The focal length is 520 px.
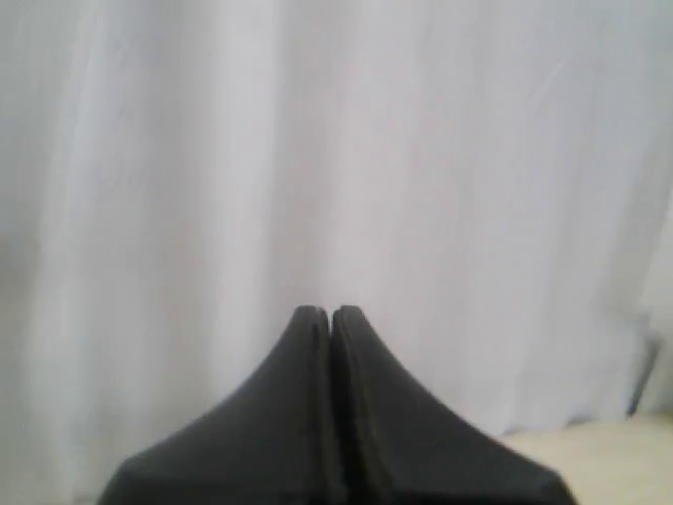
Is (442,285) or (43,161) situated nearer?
(43,161)

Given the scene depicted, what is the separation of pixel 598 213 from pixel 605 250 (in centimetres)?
6.3

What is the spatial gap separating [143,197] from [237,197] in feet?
0.27

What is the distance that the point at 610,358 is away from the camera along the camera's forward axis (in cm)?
81.3

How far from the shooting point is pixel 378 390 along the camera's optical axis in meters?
0.08

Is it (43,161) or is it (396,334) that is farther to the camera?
(396,334)

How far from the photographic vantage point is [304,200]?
520 mm

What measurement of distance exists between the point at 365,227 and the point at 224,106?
19.5 centimetres

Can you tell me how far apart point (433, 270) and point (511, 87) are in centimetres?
22.4

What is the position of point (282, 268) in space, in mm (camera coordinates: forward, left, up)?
(535, 54, -41)

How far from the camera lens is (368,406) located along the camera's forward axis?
0.07 m

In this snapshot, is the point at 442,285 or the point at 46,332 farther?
the point at 442,285

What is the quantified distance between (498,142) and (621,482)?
0.52 m

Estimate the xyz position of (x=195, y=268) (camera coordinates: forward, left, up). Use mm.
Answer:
(498, 134, -38)

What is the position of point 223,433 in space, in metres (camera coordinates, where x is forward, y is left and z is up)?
(0.065, 0.014, -0.025)

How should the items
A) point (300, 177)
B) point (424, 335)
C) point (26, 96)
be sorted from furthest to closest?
point (424, 335) → point (300, 177) → point (26, 96)

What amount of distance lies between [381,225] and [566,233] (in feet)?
0.91

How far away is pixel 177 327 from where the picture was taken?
50.9cm

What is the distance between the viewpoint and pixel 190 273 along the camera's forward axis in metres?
0.50

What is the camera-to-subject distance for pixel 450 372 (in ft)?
2.26

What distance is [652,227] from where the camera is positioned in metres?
0.74

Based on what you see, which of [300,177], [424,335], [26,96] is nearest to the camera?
[26,96]

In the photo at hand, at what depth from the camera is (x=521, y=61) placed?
57.1cm
